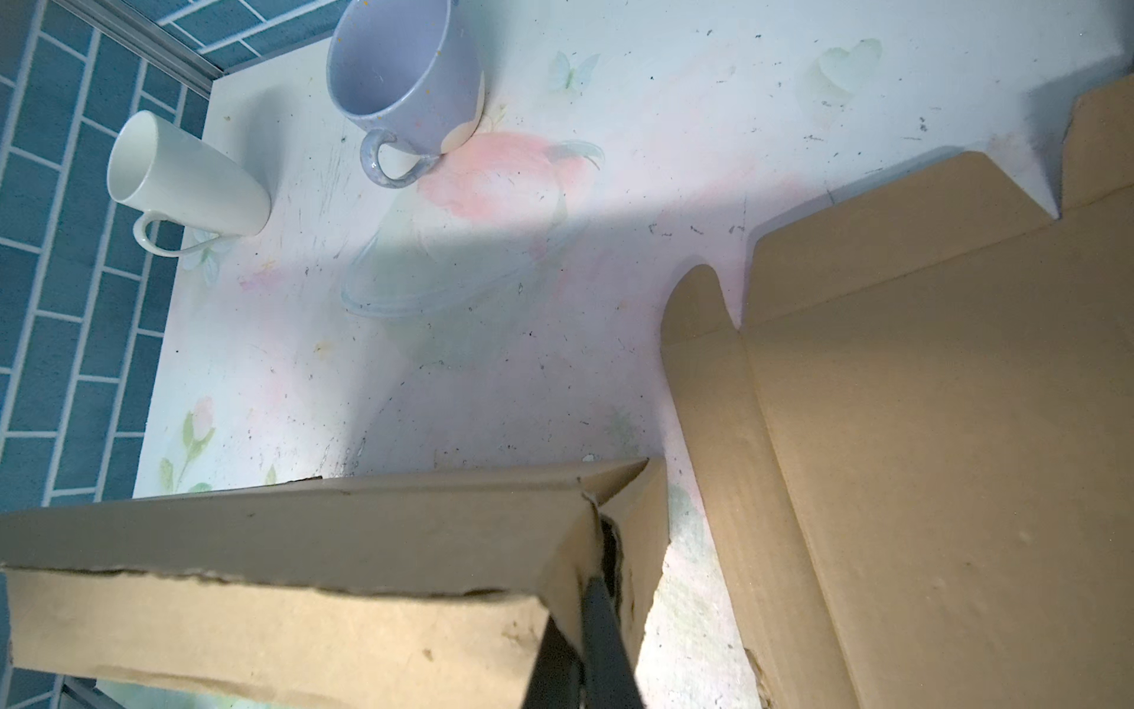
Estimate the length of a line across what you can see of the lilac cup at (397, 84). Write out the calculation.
Physical size ≈ 11.3 cm
Endpoints: (340, 110), (475, 49)
Apparent size = √((475 - 340)² + (110 - 49)²) = 148 px
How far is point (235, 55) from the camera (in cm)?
54.4
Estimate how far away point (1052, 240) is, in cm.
20.4
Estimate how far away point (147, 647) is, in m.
0.15
